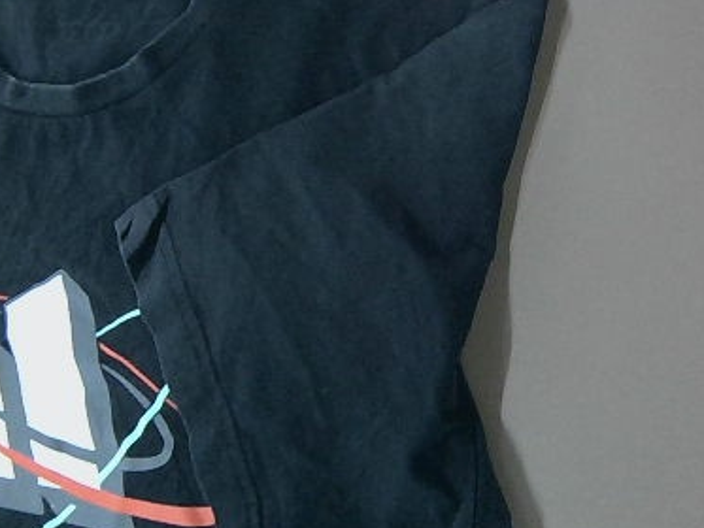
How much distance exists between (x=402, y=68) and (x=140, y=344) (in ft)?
0.554

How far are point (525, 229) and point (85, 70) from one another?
244 mm

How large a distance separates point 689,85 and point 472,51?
0.088 metres

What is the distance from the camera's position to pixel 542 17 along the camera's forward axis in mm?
348

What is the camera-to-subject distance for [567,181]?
332 millimetres

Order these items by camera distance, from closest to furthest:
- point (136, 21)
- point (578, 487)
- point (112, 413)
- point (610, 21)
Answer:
1. point (578, 487)
2. point (610, 21)
3. point (112, 413)
4. point (136, 21)

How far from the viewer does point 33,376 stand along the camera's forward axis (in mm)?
424

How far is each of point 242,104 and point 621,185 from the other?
178mm

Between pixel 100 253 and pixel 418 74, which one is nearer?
pixel 418 74

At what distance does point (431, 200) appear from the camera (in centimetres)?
35.4

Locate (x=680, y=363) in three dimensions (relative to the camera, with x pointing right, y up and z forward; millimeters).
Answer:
(115, -35, 296)

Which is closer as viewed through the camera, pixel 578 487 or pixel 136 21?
pixel 578 487

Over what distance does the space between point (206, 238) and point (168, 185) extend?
3.6 centimetres

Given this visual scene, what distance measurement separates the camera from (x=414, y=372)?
1.110 feet

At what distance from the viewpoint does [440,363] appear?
1.099 ft

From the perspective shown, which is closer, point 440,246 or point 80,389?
point 440,246

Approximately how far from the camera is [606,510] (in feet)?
0.968

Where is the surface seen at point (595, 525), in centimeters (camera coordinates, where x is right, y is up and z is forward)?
(8.4, -9.1, 29.6)

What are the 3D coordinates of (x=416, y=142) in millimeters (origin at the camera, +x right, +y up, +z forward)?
(27, 51, 362)

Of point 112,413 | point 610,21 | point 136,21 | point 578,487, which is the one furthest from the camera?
point 136,21

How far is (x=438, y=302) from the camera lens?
342mm

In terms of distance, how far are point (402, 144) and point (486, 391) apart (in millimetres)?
109

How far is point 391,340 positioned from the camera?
346 millimetres
